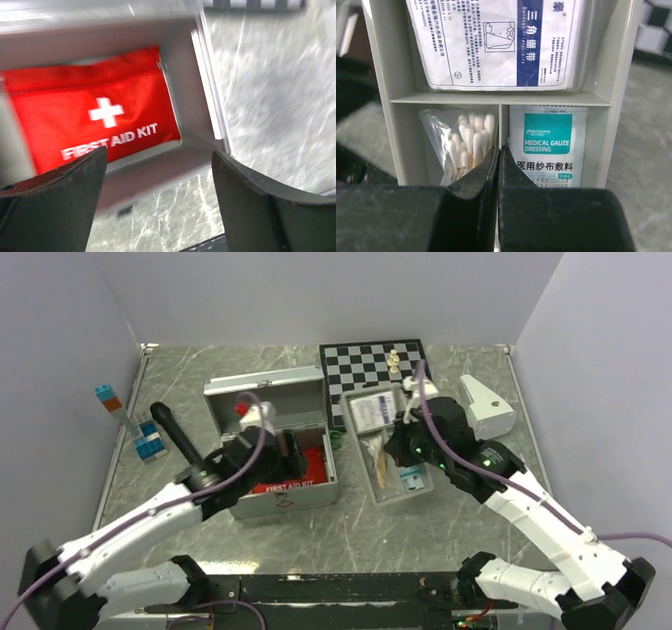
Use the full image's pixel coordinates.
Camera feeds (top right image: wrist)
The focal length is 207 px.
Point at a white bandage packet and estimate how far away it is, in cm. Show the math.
Position in the image: (493, 42)
Opposite edges: (417, 45), (578, 45)
Size in pixels = 578 − 417 = 161 px
Real size ≈ 9.3 cm
Depth = focal length × real size / size in pixels = 207 × 9.3 / 161 = 12.0 cm
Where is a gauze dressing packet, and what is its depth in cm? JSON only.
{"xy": [548, 142], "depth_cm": 15.1}
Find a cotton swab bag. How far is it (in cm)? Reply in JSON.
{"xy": [464, 139], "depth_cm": 13.6}
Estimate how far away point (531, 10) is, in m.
0.108
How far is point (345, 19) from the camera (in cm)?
33.3
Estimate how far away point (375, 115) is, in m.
0.455
